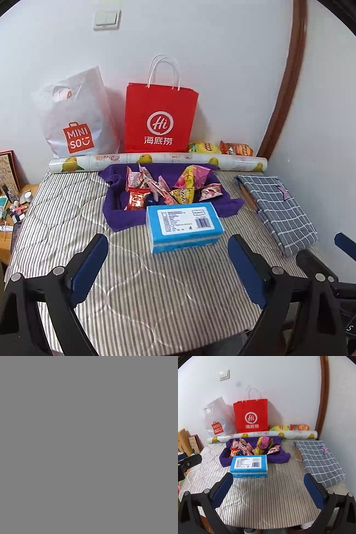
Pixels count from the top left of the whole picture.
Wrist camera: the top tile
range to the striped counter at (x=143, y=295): 25.0 cm
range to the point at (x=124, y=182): 47.4 cm
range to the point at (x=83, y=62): 41.7 cm
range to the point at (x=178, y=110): 51.6 cm
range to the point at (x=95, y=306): 20.7 cm
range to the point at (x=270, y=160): 82.7 cm
